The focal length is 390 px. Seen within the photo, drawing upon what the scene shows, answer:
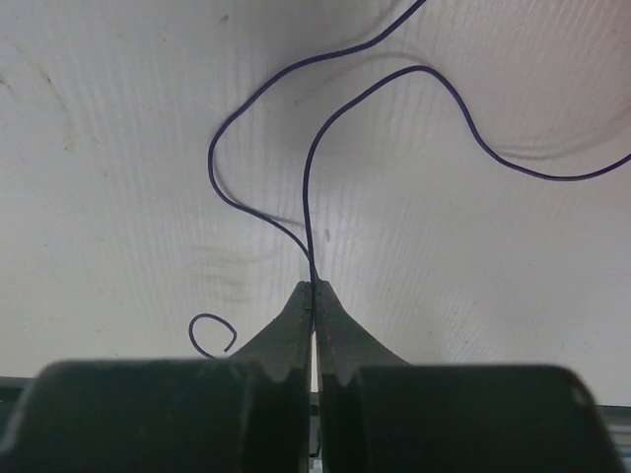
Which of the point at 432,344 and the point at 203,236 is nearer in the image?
the point at 203,236

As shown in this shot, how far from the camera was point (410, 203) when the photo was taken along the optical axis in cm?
17.8

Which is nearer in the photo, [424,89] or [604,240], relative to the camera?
[424,89]

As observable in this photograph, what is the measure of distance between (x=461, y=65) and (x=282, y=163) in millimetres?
78

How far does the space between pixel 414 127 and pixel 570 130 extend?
63 millimetres

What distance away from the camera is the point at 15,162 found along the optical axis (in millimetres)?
164

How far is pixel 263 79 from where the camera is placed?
0.140 meters

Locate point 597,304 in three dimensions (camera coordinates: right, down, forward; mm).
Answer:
(167, 38, 226)

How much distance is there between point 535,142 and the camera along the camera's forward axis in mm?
156

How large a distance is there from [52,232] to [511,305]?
0.836 feet

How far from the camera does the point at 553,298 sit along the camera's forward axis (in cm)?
22.3

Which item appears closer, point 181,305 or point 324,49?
point 324,49

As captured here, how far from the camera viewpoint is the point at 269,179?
0.556 ft

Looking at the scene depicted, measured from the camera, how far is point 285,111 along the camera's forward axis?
0.487 ft

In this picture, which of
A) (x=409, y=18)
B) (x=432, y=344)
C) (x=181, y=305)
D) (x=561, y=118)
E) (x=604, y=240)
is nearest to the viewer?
(x=409, y=18)

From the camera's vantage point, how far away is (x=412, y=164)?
0.536 ft

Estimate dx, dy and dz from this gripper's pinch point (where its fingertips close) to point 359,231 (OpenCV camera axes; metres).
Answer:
(0.022, -0.023, 0.040)

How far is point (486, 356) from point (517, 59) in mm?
200

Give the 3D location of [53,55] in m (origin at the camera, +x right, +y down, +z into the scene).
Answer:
(-0.093, -0.066, 0.135)

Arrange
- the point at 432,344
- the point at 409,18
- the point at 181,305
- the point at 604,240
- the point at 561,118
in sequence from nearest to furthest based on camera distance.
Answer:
1. the point at 409,18
2. the point at 561,118
3. the point at 604,240
4. the point at 181,305
5. the point at 432,344

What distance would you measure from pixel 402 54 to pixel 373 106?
0.068 ft

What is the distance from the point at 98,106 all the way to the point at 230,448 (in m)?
0.157

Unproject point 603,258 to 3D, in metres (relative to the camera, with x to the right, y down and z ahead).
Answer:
(0.151, 0.009, 0.200)

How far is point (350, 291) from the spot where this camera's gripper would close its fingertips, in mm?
74

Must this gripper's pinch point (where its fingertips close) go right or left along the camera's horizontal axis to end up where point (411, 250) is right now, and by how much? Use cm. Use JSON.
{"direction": "right", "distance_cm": 5.0}

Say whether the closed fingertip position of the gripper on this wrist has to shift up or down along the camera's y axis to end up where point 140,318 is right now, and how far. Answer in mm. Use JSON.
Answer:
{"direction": "down", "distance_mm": 31}

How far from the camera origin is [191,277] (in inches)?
8.40
